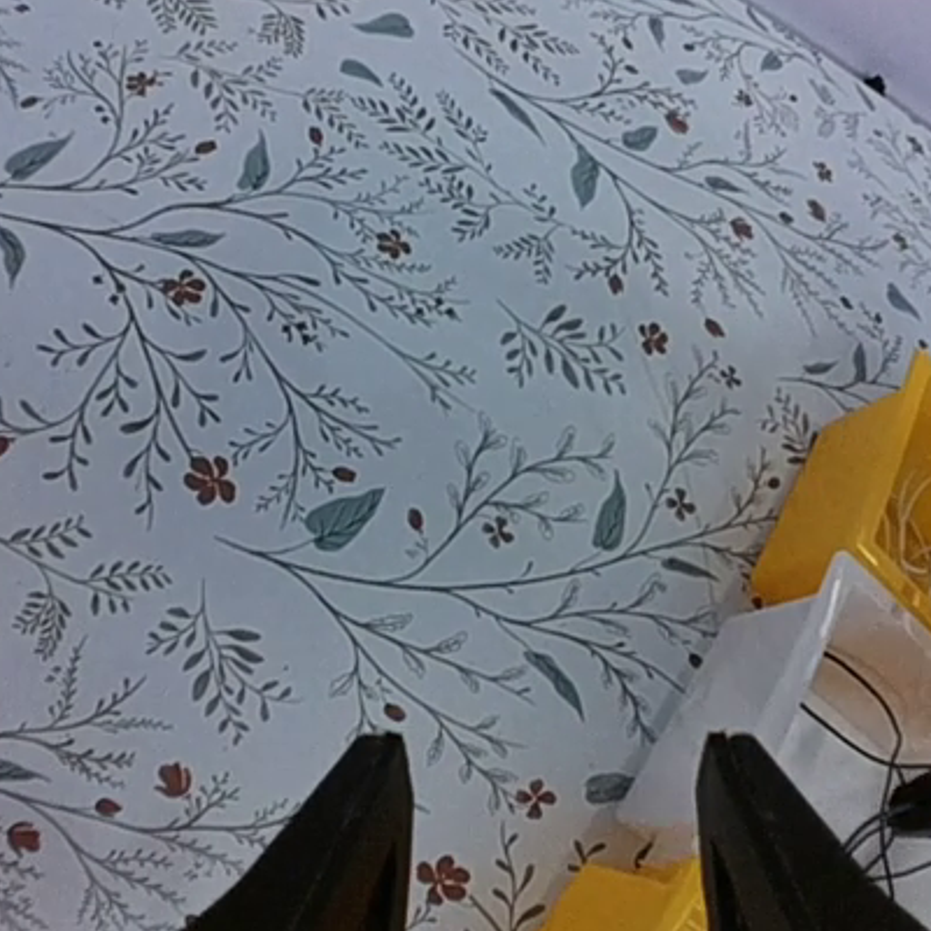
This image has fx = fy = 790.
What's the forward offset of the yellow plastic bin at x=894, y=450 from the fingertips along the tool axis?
Something like 198 mm.
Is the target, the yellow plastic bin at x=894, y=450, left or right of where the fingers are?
Going by the photo, right.
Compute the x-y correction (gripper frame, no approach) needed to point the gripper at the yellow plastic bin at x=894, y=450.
You'd move 138 mm right and 74 mm down.
